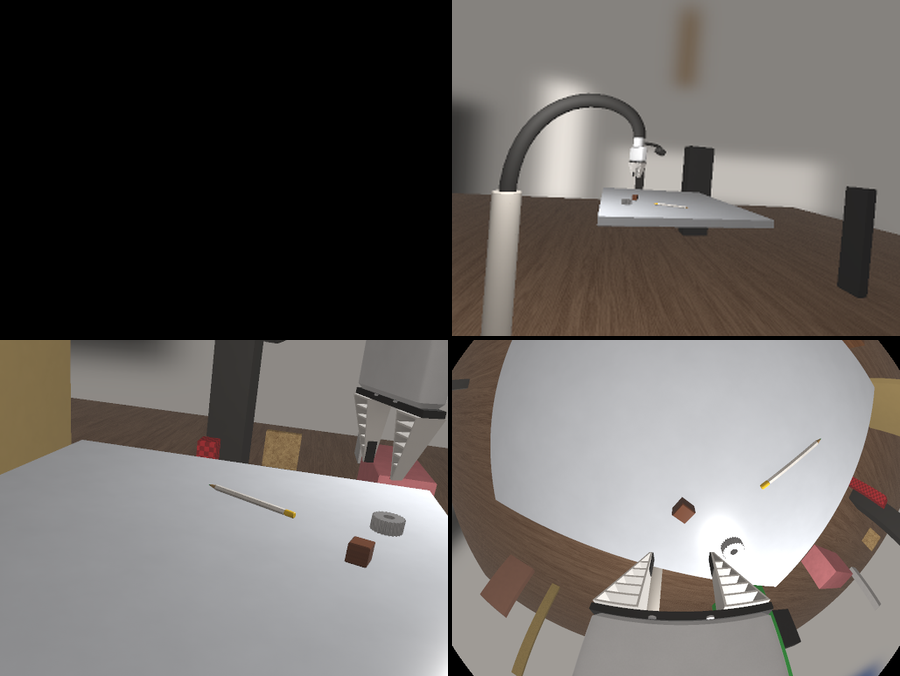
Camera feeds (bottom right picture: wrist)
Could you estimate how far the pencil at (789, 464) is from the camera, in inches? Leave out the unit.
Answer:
7.5
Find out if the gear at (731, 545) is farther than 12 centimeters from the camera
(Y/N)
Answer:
Y
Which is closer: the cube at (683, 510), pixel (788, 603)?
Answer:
cube at (683, 510)
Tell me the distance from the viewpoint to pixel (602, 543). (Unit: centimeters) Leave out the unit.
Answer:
26.5
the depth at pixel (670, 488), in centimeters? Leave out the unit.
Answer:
21.7
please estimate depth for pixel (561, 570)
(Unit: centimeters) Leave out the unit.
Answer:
136.3
